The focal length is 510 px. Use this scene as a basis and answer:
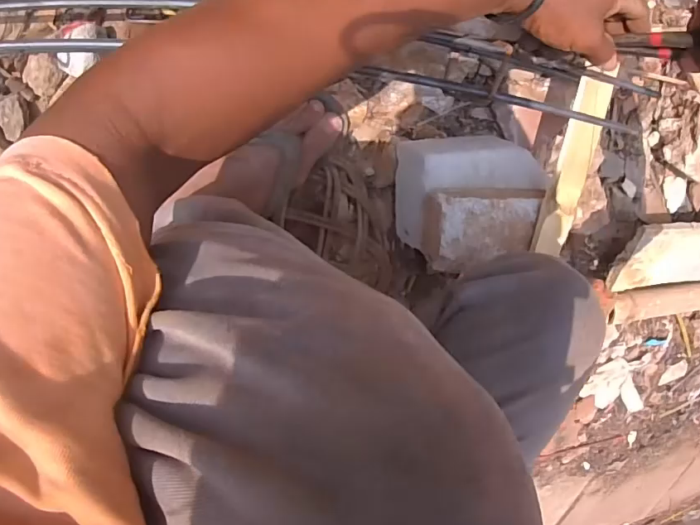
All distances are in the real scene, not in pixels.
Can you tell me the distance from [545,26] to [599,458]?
3.729 ft

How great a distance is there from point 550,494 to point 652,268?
758 millimetres

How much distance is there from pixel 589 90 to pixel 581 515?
1.335m

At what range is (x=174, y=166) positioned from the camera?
205 mm

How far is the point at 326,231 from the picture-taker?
0.560 meters

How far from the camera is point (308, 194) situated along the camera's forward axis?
1.821 feet

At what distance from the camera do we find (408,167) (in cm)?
51.4

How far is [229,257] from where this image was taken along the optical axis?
0.178 metres

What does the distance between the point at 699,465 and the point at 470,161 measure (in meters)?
1.724

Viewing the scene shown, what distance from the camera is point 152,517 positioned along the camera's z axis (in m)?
0.111

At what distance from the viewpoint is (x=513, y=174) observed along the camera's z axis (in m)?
0.507

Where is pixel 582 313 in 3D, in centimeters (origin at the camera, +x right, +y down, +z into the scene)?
(17.7, 3.9, 35.9)

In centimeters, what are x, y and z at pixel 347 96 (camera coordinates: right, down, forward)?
(-0.5, -16.9, 50.1)

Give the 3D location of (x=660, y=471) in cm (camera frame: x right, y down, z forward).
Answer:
(98.0, 68.5, 131.4)

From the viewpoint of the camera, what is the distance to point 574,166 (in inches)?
17.60

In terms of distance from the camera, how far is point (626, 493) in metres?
1.314
